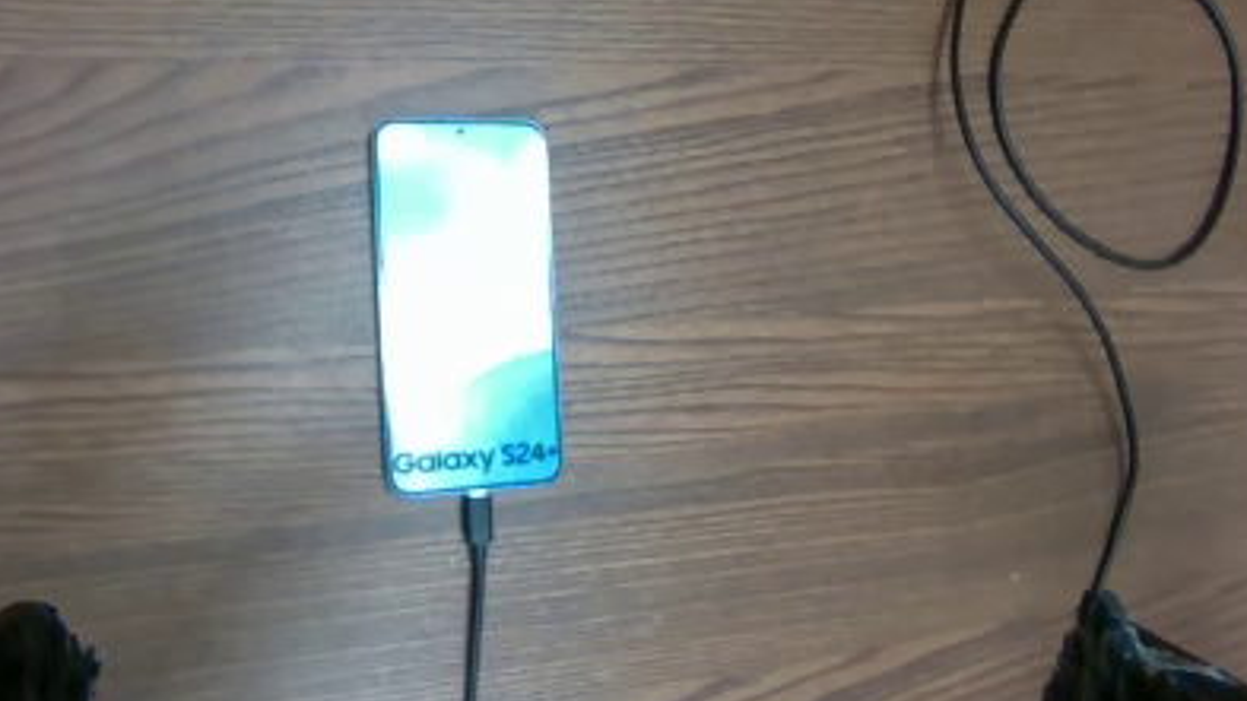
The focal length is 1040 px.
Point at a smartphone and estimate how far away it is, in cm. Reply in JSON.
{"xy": [461, 169], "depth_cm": 44.6}
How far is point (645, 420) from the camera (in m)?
0.472
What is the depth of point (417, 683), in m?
0.433
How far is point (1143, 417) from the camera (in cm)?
56.0
